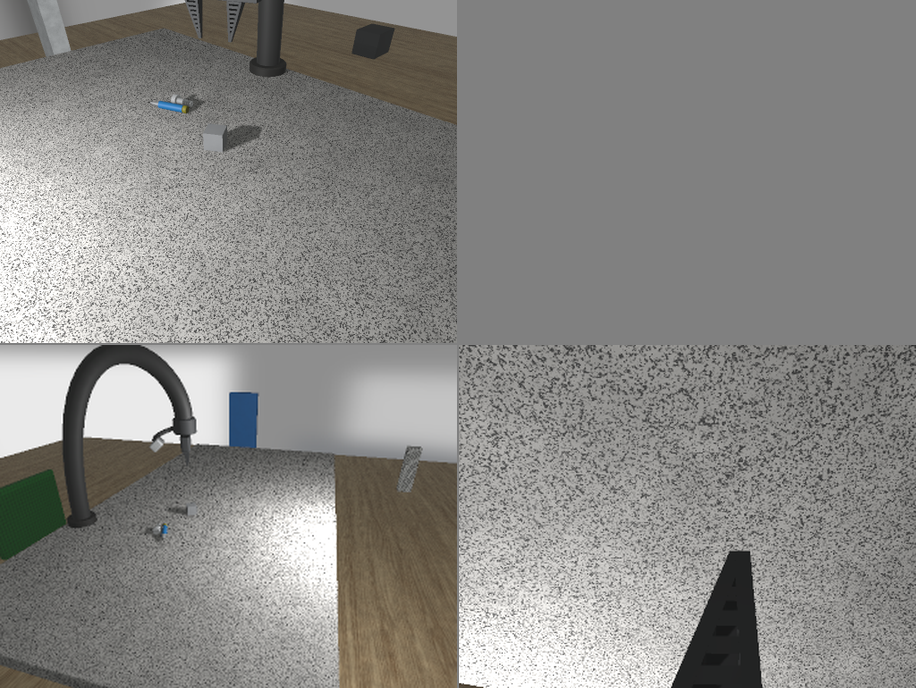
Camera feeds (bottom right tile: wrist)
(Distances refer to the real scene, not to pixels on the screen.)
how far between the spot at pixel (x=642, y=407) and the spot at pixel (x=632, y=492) About 66 mm.
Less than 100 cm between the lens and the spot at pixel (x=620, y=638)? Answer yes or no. Yes.
